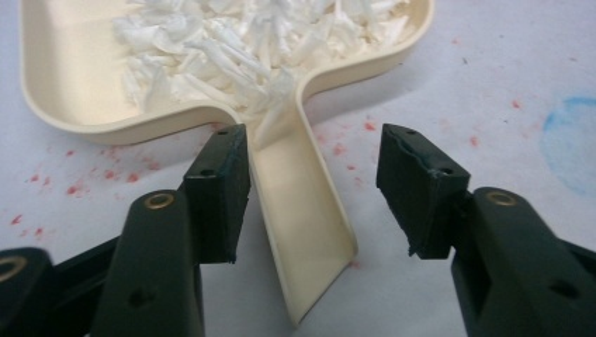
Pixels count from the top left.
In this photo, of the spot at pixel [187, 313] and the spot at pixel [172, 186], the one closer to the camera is the spot at pixel [187, 313].
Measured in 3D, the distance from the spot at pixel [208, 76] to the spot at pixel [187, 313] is 117 mm.
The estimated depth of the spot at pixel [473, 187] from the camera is 127 mm.
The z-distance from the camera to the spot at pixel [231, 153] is 86 mm.
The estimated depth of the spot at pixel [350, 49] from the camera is 147 mm.
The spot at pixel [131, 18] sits 152 mm from the camera.
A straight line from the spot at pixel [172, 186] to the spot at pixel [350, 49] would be 104 mm long.
